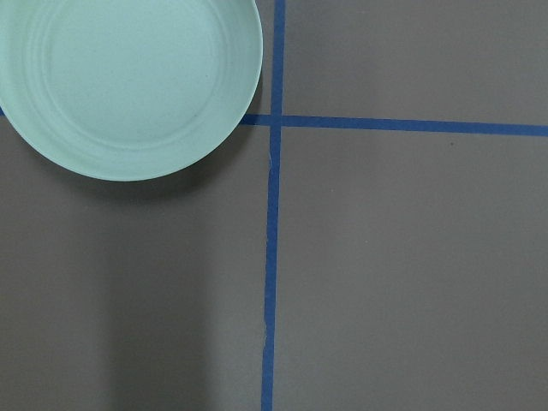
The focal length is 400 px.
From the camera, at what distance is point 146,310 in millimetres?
359

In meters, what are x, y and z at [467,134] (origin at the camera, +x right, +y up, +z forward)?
(0.184, 0.067, 0.377)

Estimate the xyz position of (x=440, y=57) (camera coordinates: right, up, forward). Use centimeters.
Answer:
(15.9, 14.0, 37.7)

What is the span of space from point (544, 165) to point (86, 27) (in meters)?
0.446

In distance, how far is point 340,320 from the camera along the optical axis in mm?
368

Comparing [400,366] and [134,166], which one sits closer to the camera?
[134,166]

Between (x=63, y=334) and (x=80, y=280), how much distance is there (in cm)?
5.1

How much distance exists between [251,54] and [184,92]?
6.9 centimetres

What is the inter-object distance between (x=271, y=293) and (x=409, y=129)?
20.2 cm

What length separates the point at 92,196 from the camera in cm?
35.7

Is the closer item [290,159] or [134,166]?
[134,166]

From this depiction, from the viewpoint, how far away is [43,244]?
1.164 ft

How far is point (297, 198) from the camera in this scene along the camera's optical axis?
36.7cm

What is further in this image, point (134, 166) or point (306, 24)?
point (306, 24)

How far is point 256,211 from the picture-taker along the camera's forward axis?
14.38 inches

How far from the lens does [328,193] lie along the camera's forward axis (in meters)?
0.369

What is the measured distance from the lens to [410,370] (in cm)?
37.1

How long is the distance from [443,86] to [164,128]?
265 mm

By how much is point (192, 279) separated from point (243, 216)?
0.075 meters

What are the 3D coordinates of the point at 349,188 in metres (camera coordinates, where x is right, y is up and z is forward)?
(0.071, 0.014, 0.370)

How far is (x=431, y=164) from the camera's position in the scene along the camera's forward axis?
1.228ft
